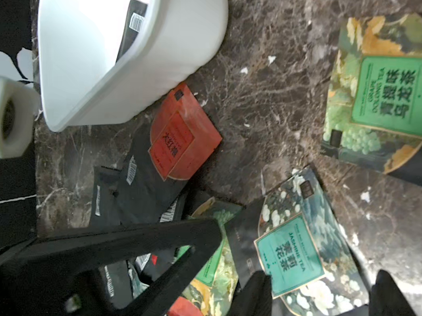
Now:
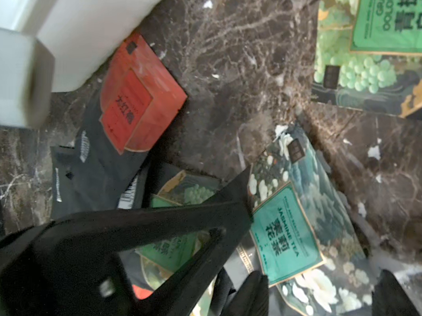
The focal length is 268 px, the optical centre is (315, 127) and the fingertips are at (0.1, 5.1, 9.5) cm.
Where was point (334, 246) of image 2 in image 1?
[334, 263]
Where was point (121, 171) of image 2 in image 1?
[163, 194]
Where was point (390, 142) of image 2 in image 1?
[376, 190]
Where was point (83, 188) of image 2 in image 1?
[127, 205]
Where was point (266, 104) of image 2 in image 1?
[285, 151]
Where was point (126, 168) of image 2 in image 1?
[168, 193]
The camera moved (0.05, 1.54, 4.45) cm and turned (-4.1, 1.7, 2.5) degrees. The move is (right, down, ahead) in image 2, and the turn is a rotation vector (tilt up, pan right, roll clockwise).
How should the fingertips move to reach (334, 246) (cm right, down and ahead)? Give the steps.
Match in image 1: (334, 263)
Lens distortion: small
With the camera's turn undone = (334, 263) rotated by (4.1, -1.7, -2.5) degrees = (331, 239)
Parallax in y = 239 − 246 = -7 px, too small to triangulate
Estimated depth ≈ 11.9 cm
Right of the camera ≈ 0.8 cm
Down from the camera ≈ 5.0 cm
Offset = (right, down, depth) − fingertips = (0.8, 5.0, 11.9) − (0.1, 5.1, 9.5) = (0.7, -0.1, 2.4) cm
Is that point where the fingertips would close? no
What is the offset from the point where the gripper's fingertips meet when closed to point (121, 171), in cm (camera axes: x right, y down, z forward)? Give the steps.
Match in image 1: (163, 194)
Lens distortion: small
With the camera's turn undone = (163, 194) rotated by (4.1, -1.7, -2.5) degrees = (158, 182)
Parallax in x = 158 − 121 = 37 px
Pixels from centre = 158 − 315 = -157 px
Depth = (focal length × move right − pixels from centre × move ahead) / parallax = (268 × 0.05 − (-157) × 4.45) / 37 = (13.4 − (-698.65)) / 37 = 712.05 / 37 = 19.2 cm
Right of the camera ≈ -14.0 cm
Down from the camera ≈ 2.9 cm
Offset = (right, down, depth) − fingertips = (-14.0, 2.9, 19.2) − (0.1, 5.1, 9.5) = (-14.1, -2.2, 9.7) cm
Is that point where the fingertips would close? no
